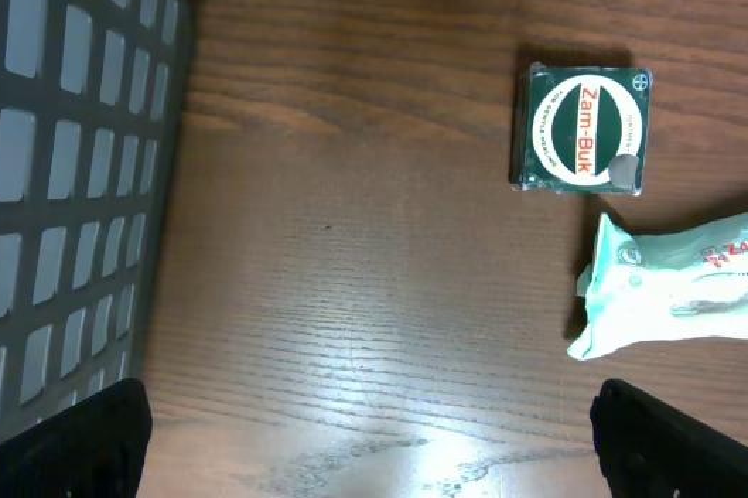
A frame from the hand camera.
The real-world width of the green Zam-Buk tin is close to 6.5cm.
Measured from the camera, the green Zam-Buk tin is 23.3cm away.
